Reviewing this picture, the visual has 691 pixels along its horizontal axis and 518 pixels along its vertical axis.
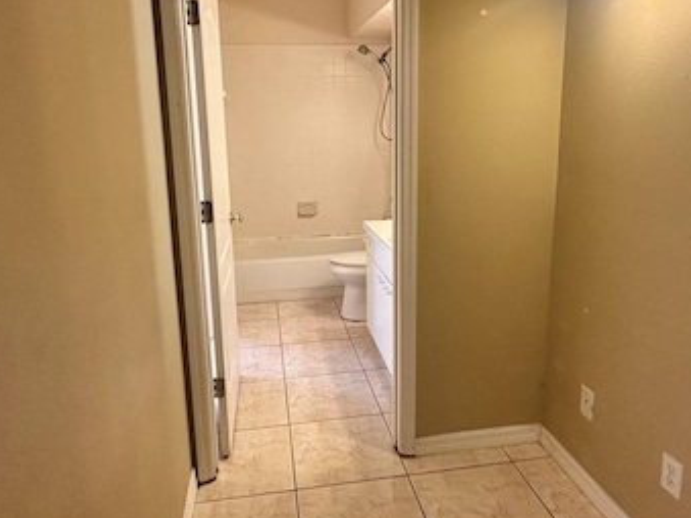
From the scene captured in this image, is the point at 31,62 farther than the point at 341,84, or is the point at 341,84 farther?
the point at 341,84

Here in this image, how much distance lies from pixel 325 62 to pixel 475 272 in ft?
7.78

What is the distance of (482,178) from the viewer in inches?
75.7

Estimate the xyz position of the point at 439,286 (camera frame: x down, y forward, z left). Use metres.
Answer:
(0.09, 2.02, -0.36)

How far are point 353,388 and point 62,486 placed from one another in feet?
6.63

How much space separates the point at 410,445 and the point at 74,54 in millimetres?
1857

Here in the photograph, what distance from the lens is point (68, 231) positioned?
86 centimetres

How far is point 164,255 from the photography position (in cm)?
165

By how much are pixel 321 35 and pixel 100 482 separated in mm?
3402

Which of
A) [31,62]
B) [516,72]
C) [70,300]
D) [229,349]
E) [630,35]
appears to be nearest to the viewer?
[31,62]

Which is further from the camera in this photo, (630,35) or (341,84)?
(341,84)

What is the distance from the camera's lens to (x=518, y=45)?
5.93 ft

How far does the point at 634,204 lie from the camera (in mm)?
1598

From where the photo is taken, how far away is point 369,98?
386 cm

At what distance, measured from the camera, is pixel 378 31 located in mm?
3556

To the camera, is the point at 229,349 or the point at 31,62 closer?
the point at 31,62

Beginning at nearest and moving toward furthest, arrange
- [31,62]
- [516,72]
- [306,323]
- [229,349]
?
1. [31,62]
2. [516,72]
3. [229,349]
4. [306,323]

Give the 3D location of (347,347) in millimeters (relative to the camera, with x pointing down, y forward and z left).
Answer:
(517, 3210, -11)

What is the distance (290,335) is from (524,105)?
2.11 metres

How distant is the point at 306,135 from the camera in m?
3.85

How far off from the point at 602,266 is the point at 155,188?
1481mm

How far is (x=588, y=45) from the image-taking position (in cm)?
173

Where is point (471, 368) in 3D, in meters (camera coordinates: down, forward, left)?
(0.43, 2.16, -0.51)
